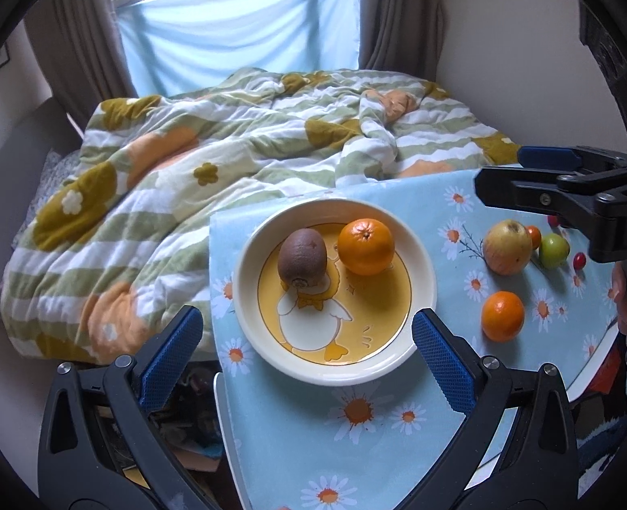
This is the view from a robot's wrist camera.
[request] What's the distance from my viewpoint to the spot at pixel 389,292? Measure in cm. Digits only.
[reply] 25.3
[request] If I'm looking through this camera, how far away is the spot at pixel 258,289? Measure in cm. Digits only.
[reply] 25.7
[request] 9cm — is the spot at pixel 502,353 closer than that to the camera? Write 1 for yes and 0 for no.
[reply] 0
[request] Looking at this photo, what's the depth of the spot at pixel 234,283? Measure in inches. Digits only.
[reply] 9.1
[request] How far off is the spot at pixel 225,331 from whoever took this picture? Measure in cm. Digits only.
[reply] 24.1
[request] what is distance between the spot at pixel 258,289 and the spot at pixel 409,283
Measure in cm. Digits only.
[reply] 16.1
